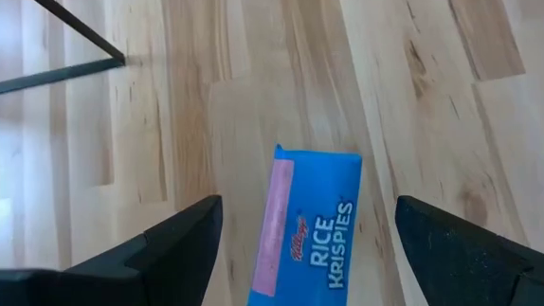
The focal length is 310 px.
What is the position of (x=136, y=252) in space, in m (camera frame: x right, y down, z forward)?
(-0.029, 0.021, 0.065)

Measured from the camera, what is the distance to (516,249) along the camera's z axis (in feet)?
0.211

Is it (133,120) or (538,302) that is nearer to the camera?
(538,302)

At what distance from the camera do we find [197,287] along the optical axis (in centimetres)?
8.5

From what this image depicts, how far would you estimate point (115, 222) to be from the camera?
0.879 ft

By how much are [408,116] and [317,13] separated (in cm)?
12.1

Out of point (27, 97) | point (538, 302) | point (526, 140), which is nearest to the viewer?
point (538, 302)

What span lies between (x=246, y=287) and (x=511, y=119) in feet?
0.818

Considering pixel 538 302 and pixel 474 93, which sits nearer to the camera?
pixel 538 302

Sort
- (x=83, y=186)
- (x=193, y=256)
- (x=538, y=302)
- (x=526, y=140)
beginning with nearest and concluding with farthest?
(x=538, y=302), (x=193, y=256), (x=526, y=140), (x=83, y=186)

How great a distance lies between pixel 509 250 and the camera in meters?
0.064

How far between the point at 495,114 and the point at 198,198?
252 millimetres

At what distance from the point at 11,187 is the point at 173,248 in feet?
1.005

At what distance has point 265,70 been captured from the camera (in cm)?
27.2

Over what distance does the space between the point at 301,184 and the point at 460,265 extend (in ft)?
0.207

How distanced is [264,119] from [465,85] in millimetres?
169

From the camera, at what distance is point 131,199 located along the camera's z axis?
269mm

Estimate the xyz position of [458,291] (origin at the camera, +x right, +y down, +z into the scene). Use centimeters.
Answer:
(4.5, 3.4, 7.2)

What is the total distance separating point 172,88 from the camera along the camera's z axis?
282mm

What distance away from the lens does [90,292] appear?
46 millimetres

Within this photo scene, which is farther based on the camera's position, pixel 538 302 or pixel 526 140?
pixel 526 140

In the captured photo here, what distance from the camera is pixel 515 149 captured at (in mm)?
230

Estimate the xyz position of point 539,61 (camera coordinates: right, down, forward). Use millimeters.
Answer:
(218, -75, 239)
